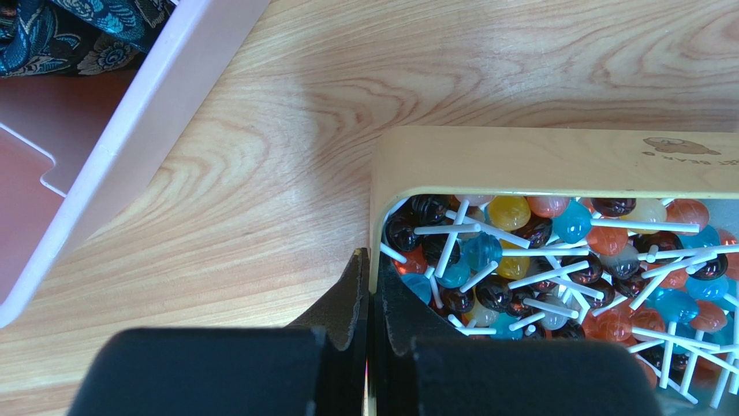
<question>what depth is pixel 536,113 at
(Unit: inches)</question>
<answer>Roughly 6.7 inches.</answer>
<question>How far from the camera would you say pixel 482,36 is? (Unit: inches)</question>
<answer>About 6.2 inches.</answer>
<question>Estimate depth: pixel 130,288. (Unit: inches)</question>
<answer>Its depth is about 8.0 inches.</answer>
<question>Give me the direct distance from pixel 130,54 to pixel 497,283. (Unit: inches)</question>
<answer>Close to 6.3 inches.</answer>
